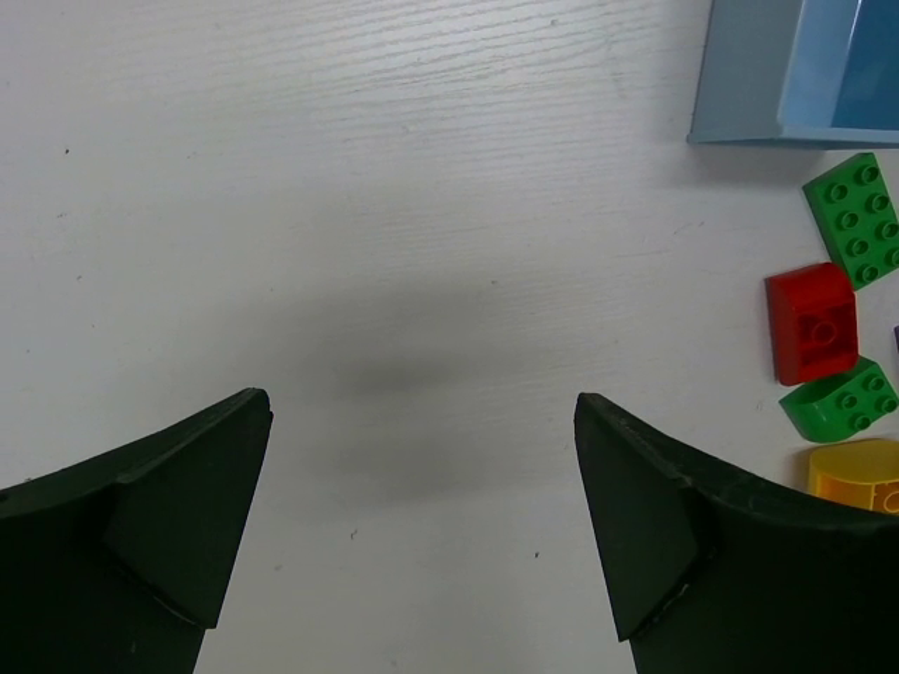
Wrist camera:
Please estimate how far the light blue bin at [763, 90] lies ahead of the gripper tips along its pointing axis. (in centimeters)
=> That'd be 12.8 cm.
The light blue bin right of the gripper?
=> yes
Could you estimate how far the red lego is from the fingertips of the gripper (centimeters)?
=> I'd put it at 23.4 cm.
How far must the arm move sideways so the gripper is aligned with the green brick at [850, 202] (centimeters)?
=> 21.1 cm to the right, more or less.
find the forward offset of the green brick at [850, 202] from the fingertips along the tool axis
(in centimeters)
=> Approximately 14.7 cm.
